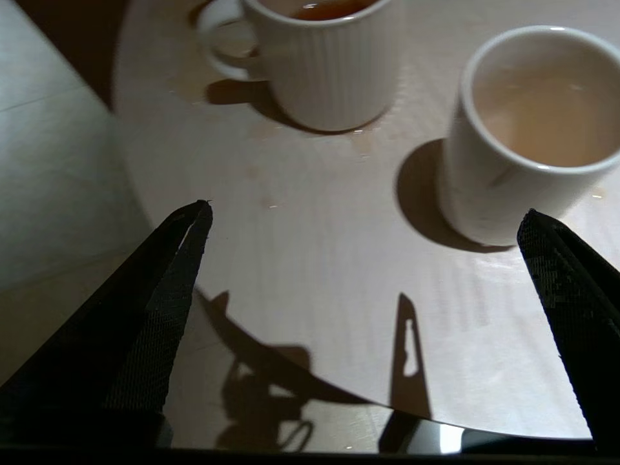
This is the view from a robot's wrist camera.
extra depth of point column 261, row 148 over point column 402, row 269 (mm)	48
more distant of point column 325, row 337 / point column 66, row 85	point column 66, row 85
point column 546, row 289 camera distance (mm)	120
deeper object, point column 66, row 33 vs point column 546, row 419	point column 66, row 33
